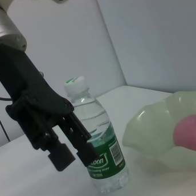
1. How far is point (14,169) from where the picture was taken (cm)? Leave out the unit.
71.4
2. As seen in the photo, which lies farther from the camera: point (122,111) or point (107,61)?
point (107,61)
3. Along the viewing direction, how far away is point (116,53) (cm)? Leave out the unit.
98.7
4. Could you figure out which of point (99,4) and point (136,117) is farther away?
point (99,4)
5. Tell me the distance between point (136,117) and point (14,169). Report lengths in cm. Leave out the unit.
28.8
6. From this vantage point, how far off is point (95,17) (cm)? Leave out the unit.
95.0
